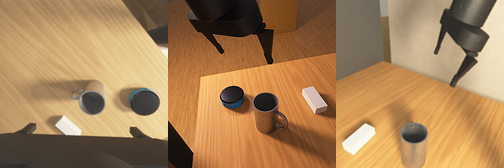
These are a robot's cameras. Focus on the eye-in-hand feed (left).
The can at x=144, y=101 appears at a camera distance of 38 centimeters.
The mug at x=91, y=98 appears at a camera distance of 43 centimeters.
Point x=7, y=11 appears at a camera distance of 40 centimeters.
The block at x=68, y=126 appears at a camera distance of 46 centimeters.
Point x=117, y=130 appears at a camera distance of 46 centimeters.
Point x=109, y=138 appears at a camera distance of 7 centimeters.
